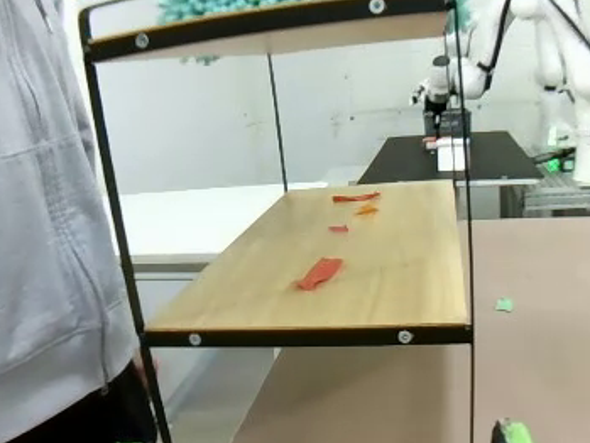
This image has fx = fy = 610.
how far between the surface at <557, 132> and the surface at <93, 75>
About 2474 millimeters
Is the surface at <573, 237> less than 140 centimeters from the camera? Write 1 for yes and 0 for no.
1
